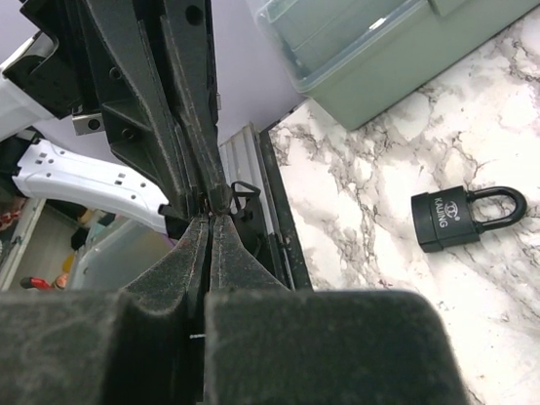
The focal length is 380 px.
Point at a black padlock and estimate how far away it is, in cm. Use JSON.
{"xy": [445, 223], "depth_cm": 34.0}
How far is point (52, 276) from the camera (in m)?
2.56
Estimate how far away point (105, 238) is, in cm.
91.4
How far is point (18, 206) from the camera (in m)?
2.64
